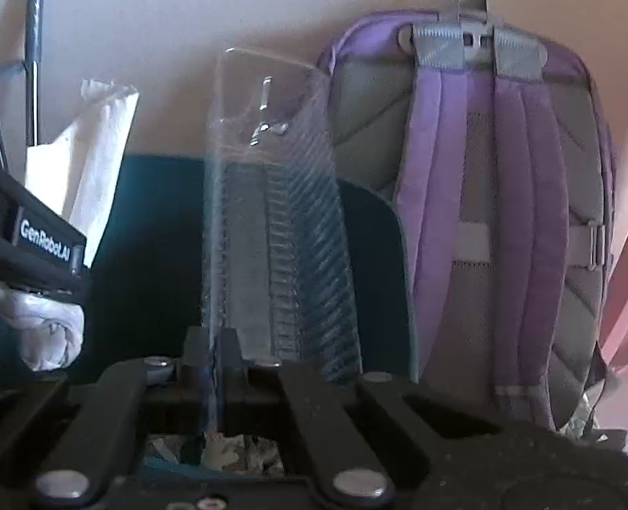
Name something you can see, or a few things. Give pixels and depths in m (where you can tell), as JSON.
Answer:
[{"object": "purple backpack", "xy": [495, 193], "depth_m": 0.439}, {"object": "clear ribbed plastic tray", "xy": [279, 220]}]

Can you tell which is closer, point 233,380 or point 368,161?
point 233,380

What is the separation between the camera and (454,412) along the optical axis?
8.3 centimetres

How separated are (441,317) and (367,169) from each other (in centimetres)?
14.9

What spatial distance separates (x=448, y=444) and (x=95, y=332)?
35.6 cm

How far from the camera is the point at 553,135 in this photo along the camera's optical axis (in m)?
0.416

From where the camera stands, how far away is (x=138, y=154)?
31.9cm

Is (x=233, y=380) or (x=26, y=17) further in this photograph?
(x=26, y=17)

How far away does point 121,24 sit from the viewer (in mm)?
486

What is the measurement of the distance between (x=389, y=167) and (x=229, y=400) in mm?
373

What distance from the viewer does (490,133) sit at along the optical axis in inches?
17.22

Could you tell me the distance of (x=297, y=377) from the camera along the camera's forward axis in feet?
0.310

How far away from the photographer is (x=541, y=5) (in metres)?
0.476

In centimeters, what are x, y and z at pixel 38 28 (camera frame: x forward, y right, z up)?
(46.0, -30.0, 25.6)

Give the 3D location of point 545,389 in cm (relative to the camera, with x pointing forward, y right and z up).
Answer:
(41.6, 21.5, -12.2)

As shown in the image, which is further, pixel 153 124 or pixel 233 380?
pixel 153 124

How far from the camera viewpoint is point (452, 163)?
0.426m

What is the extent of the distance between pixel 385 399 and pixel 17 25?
605 mm
